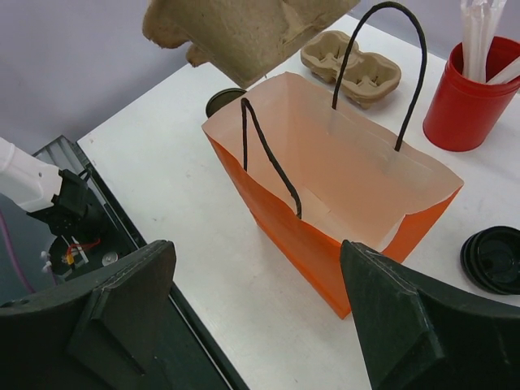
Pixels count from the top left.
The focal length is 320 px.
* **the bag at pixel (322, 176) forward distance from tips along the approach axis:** 0.231 meters
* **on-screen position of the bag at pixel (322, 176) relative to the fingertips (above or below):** above
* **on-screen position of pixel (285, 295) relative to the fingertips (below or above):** below
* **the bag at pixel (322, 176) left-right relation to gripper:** right
